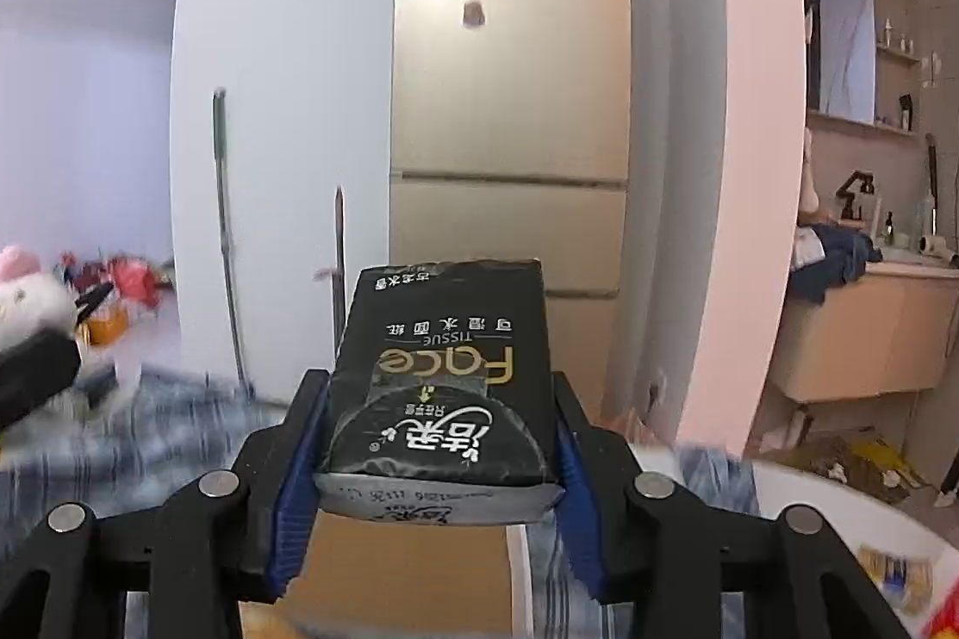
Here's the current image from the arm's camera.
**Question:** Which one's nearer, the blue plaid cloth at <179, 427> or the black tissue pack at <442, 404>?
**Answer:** The black tissue pack is closest.

